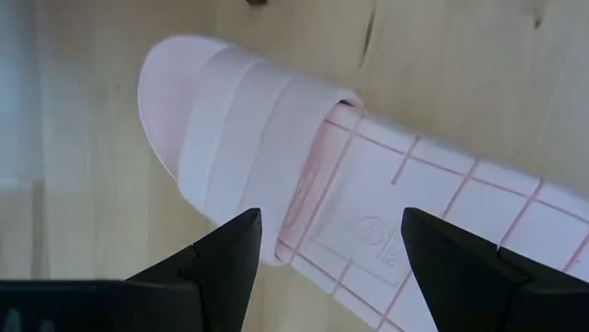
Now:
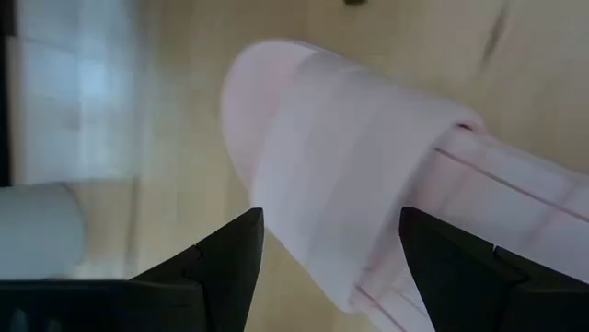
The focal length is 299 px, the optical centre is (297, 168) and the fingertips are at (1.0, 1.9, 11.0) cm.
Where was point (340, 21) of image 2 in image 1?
[244, 19]
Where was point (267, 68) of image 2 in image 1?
[180, 63]
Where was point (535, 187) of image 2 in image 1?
[397, 147]
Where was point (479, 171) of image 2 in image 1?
[358, 135]
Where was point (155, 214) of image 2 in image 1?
[67, 219]
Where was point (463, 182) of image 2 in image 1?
[348, 144]
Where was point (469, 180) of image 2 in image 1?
[352, 142]
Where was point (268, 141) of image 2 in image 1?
[189, 129]
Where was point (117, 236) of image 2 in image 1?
[19, 250]
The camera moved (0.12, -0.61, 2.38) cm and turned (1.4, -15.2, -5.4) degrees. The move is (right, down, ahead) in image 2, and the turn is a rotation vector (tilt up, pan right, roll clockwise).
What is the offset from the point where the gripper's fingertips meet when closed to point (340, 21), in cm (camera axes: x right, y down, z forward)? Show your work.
In image 1: (244, 19)
Lens distortion: small
Corrected for the turn = (244, 19) rotated by (-1.4, 15.2, 5.4) degrees = (338, 28)
Shift in y = 28 − 21 = 7 px, too small to triangulate
Estimated depth ≈ 18.2 cm
Right of the camera = (x − centre x) × depth ÷ focal length = (340 − 297) × 18.2 ÷ 299 = 2.6 cm
Down from the camera = (y − centre y) × depth ÷ focal length = (21 − 168) × 18.2 ÷ 299 = -8.9 cm
Offset = (right, down, depth) − fingertips = (2.6, -8.9, 18.2) − (1.0, 1.9, 11.0) = (1.6, -10.8, 7.2) cm
Would the fingertips close on that exact spot? no
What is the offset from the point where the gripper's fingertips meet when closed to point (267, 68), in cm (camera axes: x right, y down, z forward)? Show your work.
In image 1: (180, 63)
Lens distortion: small
Corrected for the turn = (180, 63) rotated by (-1.4, 15.2, 5.4) degrees = (274, 71)
Shift in x = 274 − 267 = 7 px, too small to triangulate
Estimated depth ≈ 16.5 cm
Right of the camera = (x − centre x) × depth ÷ focal length = (267 − 297) × 16.5 ÷ 299 = -1.7 cm
Down from the camera = (y − centre y) × depth ÷ focal length = (68 − 168) × 16.5 ÷ 299 = -5.5 cm
Offset = (right, down, depth) − fingertips = (-1.7, -5.5, 16.5) − (1.0, 1.9, 11.0) = (-2.7, -7.4, 5.5) cm
Would the fingertips close on that exact spot? no
